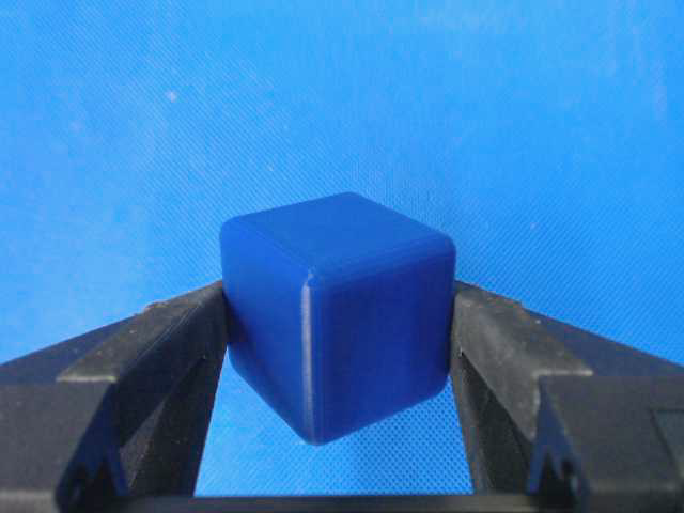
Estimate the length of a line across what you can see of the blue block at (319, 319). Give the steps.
True size ≈ 4.4 cm
Edge pixels: (230, 329), (451, 306)
Size in pixels = √((451 − 230)² + (329 − 306)²) = 222 px
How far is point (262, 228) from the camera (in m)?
0.123
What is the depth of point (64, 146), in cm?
22.6
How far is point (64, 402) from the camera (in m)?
0.084
